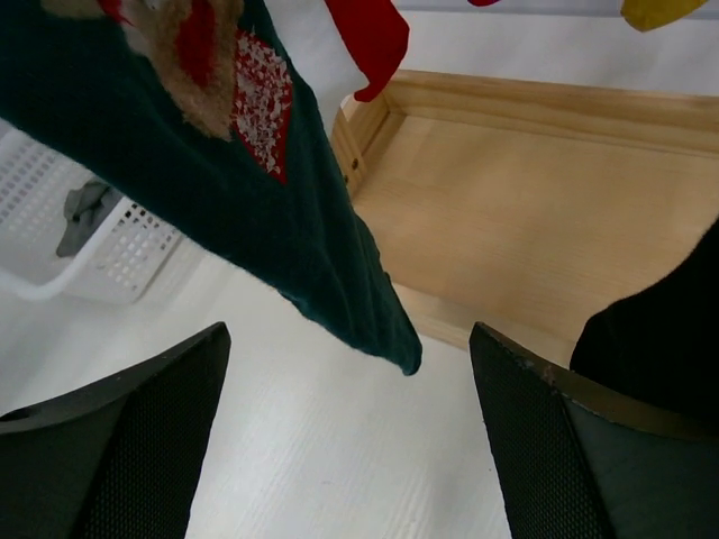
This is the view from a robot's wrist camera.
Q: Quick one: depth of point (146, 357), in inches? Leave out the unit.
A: 16.8
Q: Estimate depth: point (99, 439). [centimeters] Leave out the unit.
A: 7.4
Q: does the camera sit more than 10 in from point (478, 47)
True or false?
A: true
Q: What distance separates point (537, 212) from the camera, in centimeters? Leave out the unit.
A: 37.1
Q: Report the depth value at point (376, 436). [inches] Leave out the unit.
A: 12.9
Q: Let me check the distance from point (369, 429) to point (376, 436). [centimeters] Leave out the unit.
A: 0.8
